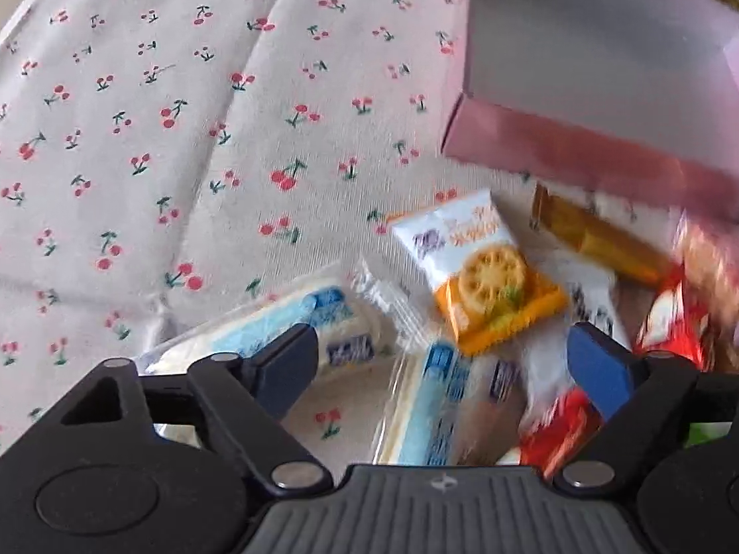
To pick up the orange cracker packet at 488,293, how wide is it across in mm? From the image, the width of the orange cracker packet at 488,293 is estimated at 39 millimetres.
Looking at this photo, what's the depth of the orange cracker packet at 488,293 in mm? The orange cracker packet at 488,293 has a depth from the camera of 188 millimetres.
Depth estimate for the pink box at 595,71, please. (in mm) The pink box at 595,71 appears at a camera distance of 304 millimetres.
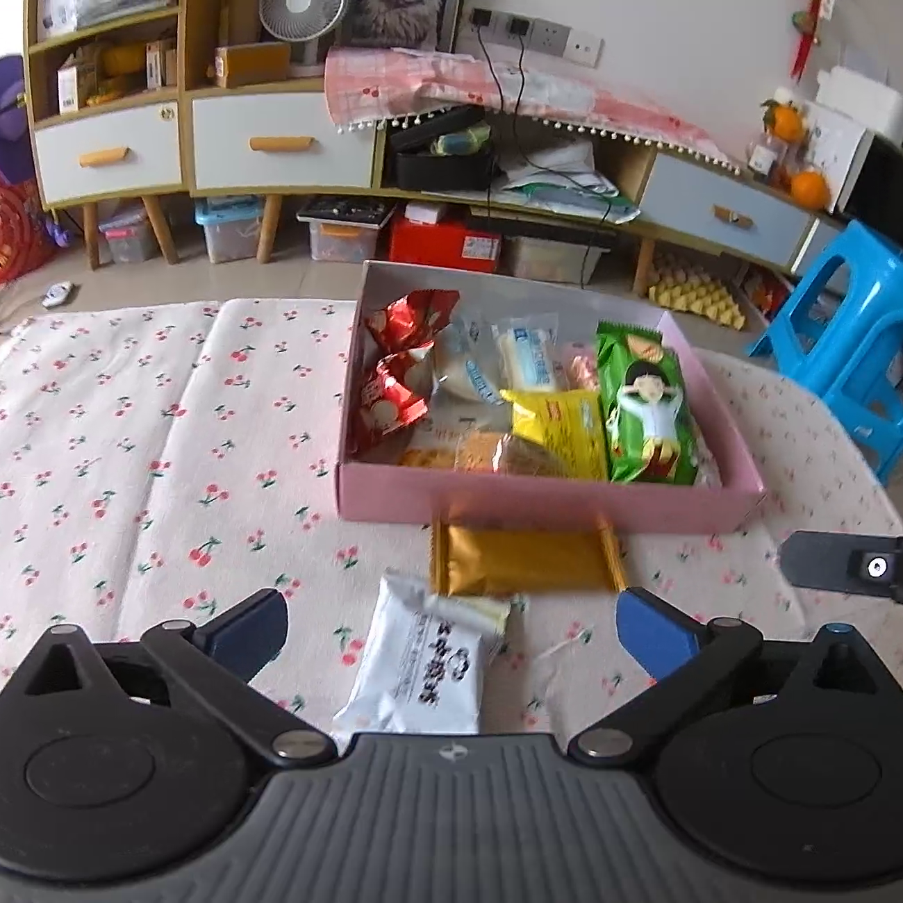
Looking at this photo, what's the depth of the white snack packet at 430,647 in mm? The white snack packet at 430,647 has a depth from the camera of 212 millimetres.
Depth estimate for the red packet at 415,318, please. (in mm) The red packet at 415,318 appears at a camera distance of 299 millimetres.
